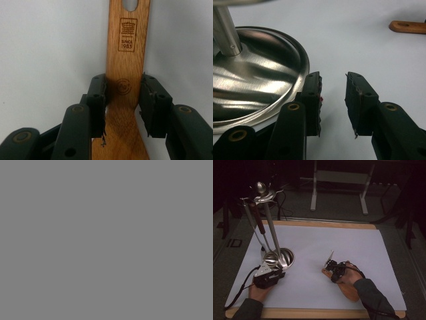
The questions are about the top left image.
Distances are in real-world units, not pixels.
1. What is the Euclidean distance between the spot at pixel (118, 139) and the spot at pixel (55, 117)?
54mm.
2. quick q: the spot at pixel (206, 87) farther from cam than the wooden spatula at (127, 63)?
Yes.
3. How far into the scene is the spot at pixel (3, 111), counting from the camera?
115mm.
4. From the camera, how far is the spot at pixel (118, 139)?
96mm.
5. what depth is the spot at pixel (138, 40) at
81mm.
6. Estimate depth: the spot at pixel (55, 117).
117mm.
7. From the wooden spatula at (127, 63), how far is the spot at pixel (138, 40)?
14mm.
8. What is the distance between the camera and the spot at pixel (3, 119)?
117mm.
